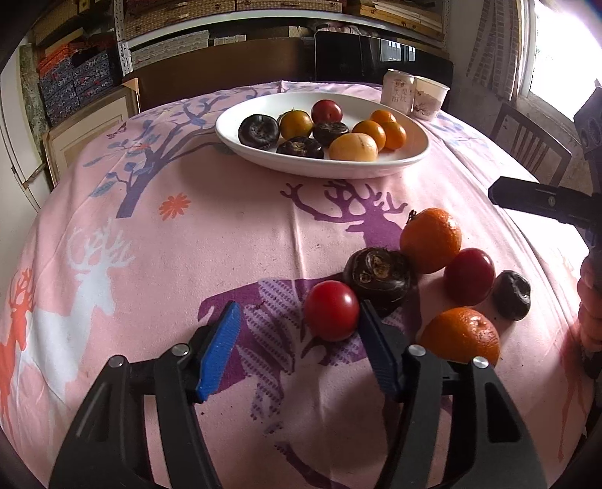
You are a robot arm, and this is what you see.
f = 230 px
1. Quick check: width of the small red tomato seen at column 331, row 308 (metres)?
It's about 0.027 m across.
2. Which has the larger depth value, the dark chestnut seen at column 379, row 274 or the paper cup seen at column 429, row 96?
Probably the paper cup.
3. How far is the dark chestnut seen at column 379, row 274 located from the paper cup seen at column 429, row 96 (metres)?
approx 0.413 m
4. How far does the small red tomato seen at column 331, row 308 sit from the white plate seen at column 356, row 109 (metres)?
Straight line: 0.332 m.
